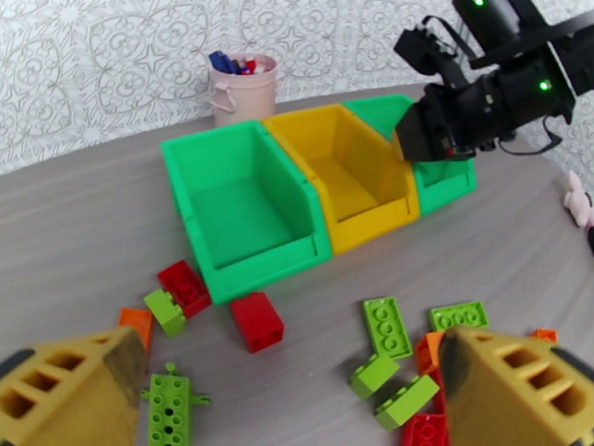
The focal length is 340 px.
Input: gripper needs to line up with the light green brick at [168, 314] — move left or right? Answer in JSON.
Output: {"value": "left"}
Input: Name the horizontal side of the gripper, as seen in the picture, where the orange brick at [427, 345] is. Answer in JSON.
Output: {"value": "right"}
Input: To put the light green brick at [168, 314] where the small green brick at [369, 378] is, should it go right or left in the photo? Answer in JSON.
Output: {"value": "right"}
